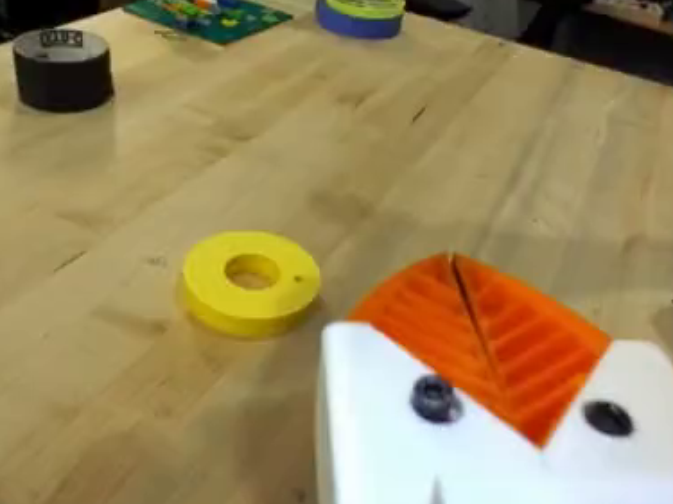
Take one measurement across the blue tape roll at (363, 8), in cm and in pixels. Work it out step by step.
Real span ≈ 11.7 cm
Edge pixels: (318, 0), (402, 17)
Span in the image = √((402 − 318)² + (17 − 0)²) = 86 px
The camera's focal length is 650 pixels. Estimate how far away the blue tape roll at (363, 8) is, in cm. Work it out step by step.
Distance = focal length × real span ÷ span in the image = 650 × 11.7 ÷ 86 = 88.4 cm
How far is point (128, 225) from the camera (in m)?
0.472
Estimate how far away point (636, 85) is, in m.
0.859
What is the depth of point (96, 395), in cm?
34.8
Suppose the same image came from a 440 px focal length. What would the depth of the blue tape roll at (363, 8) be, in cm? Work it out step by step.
Distance = focal length × real span ÷ span in the image = 440 × 11.7 ÷ 86 = 59.9 cm
